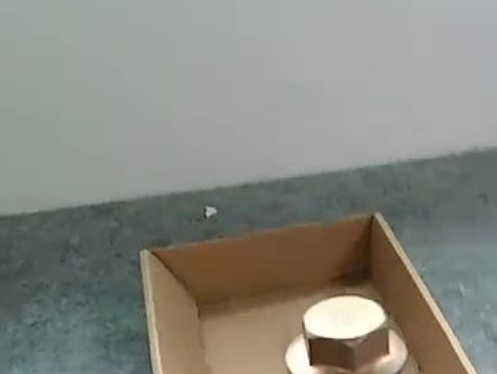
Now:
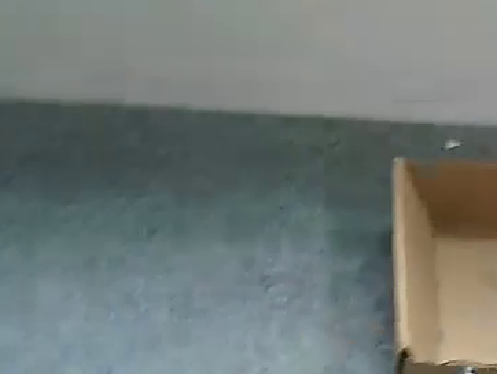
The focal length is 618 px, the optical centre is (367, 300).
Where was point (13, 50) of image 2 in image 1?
out of view
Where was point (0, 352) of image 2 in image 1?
out of view
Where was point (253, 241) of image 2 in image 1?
[7, 371]
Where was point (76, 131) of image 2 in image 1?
out of view
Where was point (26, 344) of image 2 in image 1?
out of view
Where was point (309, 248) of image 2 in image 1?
[72, 362]
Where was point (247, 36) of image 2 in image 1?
out of view
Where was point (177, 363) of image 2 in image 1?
out of view
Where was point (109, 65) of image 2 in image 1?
out of view
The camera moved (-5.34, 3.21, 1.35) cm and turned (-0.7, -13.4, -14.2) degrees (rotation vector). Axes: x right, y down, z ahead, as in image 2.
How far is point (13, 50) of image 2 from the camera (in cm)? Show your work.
In image 1: out of view, so can't triangulate
Depth by eye: about 46.8 cm
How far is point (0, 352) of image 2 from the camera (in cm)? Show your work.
In image 1: out of view, so can't triangulate
Depth by eye: about 32.7 cm
